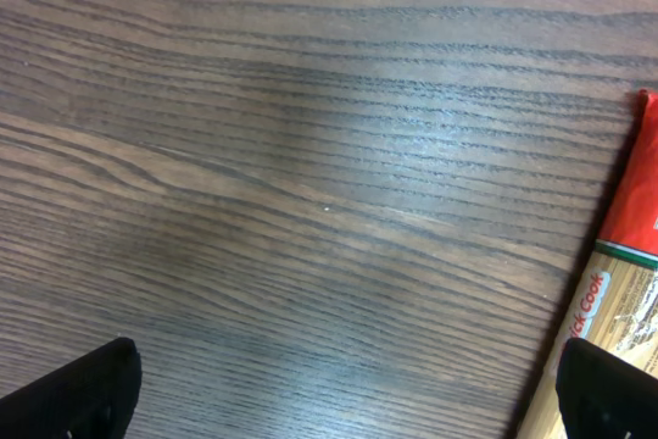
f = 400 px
To grasp the pasta package @ <646, 296>, the jaws have to slide right.
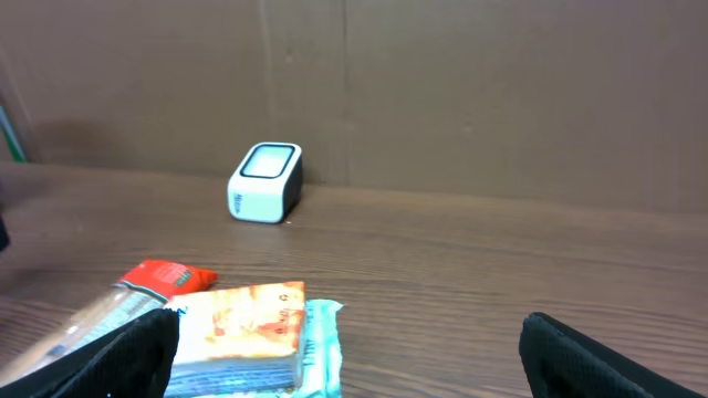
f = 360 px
To grasp the packet @ <160, 280>, the jaws have to slide left.
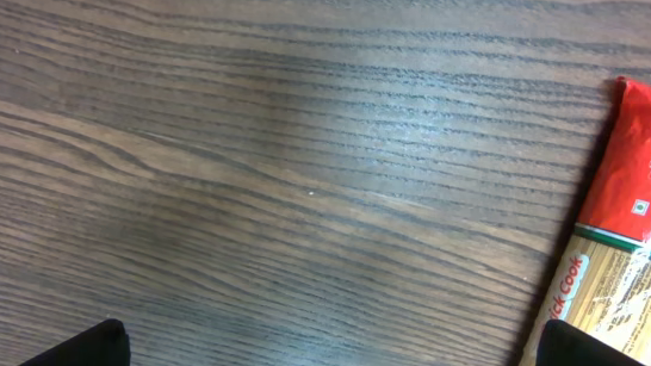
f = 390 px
To grasp the pasta package, the jaws have to slide right.
